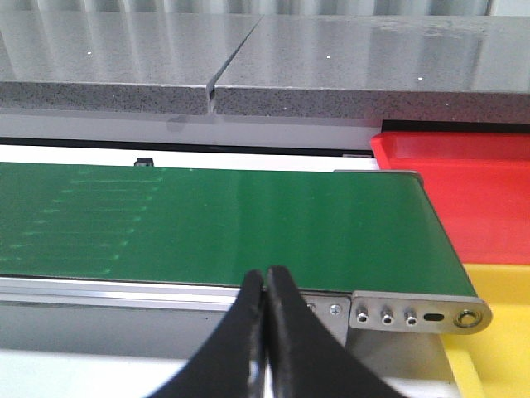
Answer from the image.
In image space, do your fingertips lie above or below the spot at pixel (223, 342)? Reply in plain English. The fingertips appear above the spot at pixel (223, 342) in the photo.
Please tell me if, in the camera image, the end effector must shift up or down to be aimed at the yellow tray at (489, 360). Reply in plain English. Down, in the camera frame.
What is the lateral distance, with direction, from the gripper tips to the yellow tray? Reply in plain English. 152 mm right to line up with the yellow tray.
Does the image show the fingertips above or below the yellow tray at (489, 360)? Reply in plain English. In the image, the fingertips are above the yellow tray at (489, 360).
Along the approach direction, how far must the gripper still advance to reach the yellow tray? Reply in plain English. Around 127 mm forward.
